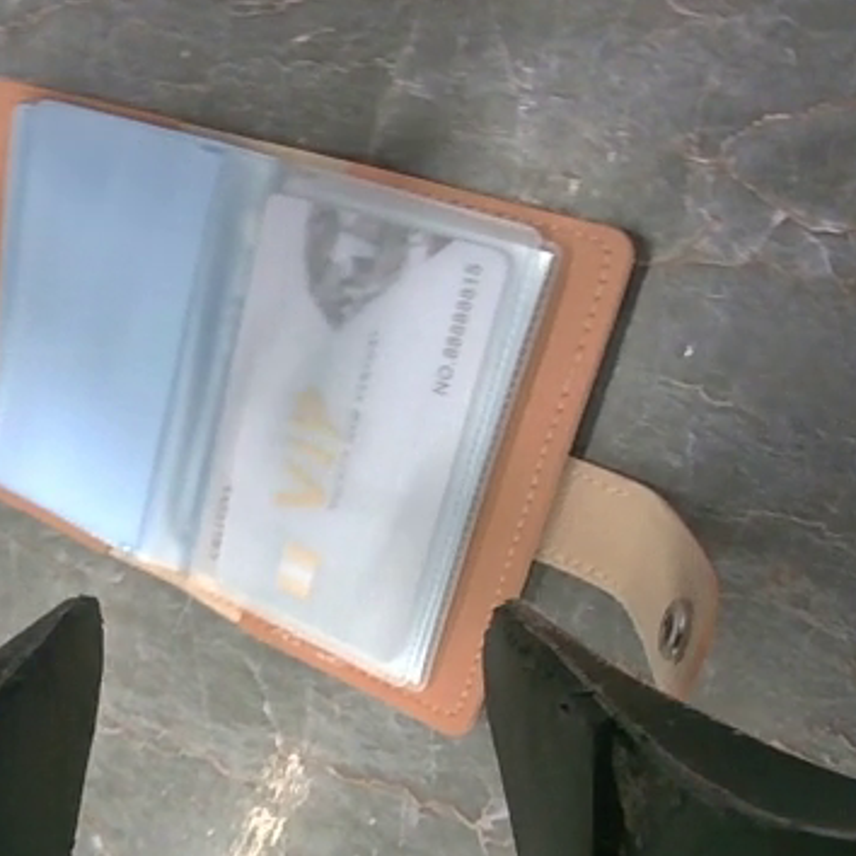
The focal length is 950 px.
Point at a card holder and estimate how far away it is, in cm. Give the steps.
Location: (288, 376)
Endpoints: (244, 625), (353, 164)
Size in pixels = √((353 − 244)² + (625 − 164)²) = 474 px
True size ≈ 10.2 cm
Distance = focal length × true size / size in pixels = 950 × 10.2 / 474 = 20.4 cm
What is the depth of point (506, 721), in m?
0.137
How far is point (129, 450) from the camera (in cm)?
22.2
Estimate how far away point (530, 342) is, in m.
0.170
